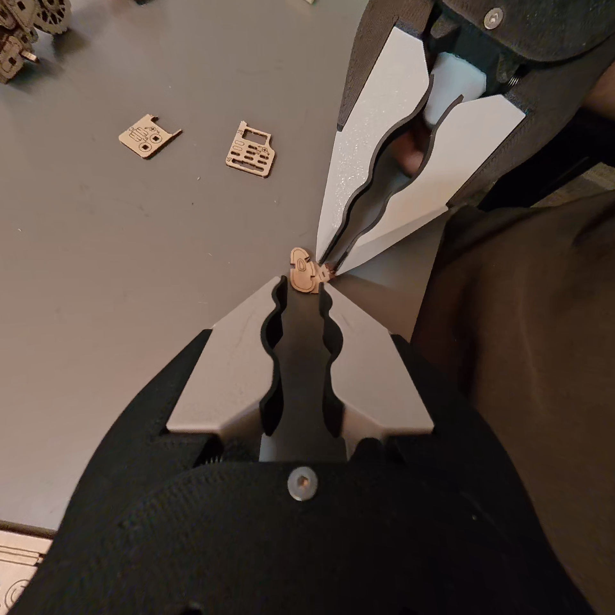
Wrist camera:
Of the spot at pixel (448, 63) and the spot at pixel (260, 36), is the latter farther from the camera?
yes
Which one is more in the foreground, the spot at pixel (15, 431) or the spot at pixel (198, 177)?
The spot at pixel (15, 431) is in front.
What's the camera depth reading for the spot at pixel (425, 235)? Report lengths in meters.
Maybe 0.182 m.
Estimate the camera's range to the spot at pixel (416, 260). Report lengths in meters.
Roughly 0.176 m.
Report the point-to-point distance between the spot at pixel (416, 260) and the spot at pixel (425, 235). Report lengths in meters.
Roughly 0.022 m.
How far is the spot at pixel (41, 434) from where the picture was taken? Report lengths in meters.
0.121 m.
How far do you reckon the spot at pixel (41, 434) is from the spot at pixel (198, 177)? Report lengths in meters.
Roughly 0.159 m in a straight line.
